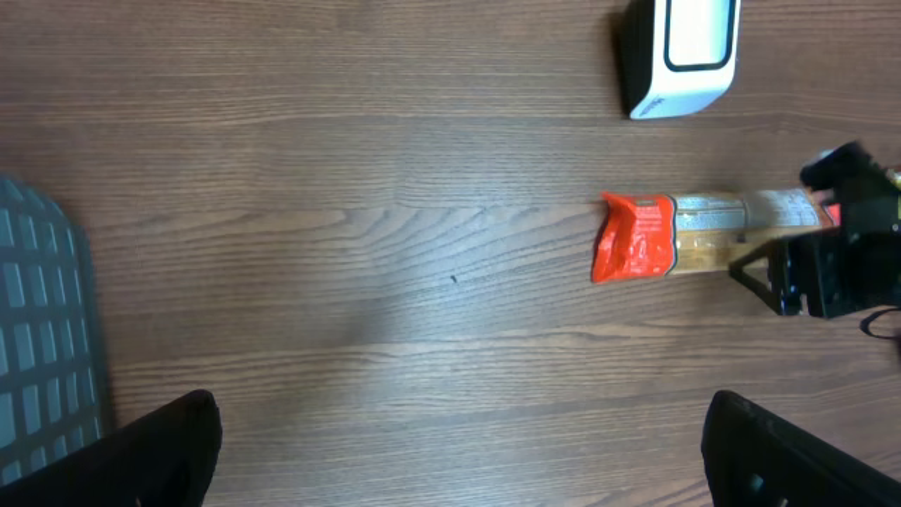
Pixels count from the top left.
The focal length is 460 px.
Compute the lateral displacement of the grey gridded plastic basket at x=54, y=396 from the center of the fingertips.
left: 249 mm
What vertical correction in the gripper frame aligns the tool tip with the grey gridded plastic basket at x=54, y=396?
down: 132 mm
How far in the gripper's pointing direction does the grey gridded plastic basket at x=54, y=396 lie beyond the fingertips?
approximately 144 mm
